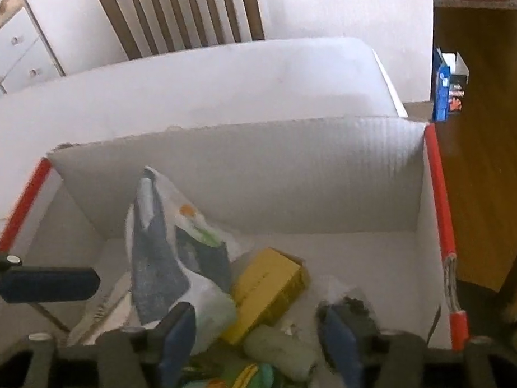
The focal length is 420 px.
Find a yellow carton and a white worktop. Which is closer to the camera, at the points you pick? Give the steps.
Yellow carton: pixel (269, 287), depth ≈ 27.1 cm
White worktop: pixel (160, 80), depth ≈ 53.0 cm
Comparison: 27.1 < 53.0
Closer: yellow carton
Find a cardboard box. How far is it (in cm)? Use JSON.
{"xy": [238, 170], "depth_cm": 28.5}
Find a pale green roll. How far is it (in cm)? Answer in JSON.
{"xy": [280, 352], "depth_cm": 23.3}
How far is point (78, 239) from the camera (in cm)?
32.9
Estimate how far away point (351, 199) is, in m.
0.291
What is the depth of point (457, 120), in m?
1.424
